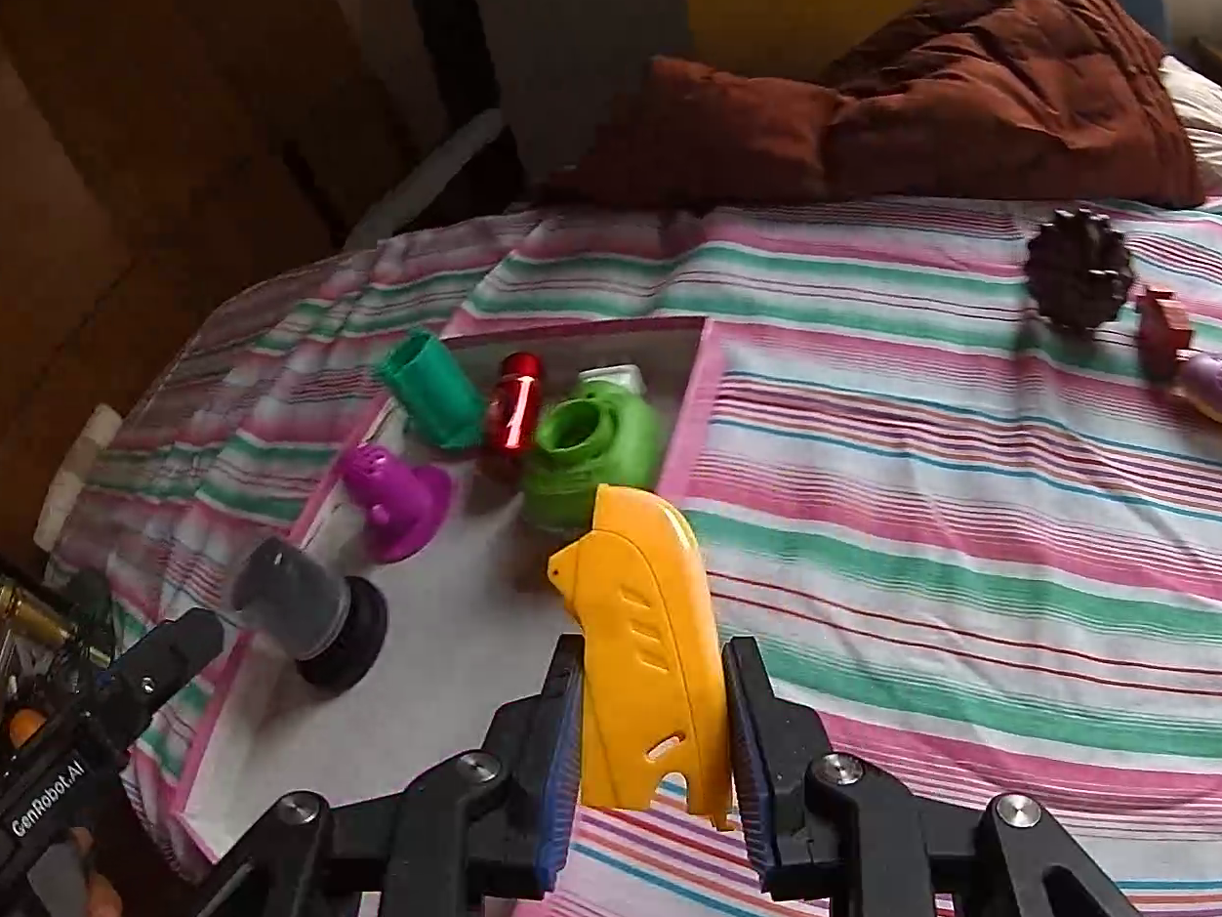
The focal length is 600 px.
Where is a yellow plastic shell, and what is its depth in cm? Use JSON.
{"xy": [649, 643], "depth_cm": 11.2}
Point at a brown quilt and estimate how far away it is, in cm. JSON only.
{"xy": [952, 95], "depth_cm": 29.2}
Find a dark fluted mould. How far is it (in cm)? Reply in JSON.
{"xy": [1079, 280], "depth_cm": 21.5}
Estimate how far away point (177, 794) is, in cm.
18.6
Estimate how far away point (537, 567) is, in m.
0.243
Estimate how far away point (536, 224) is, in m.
0.453
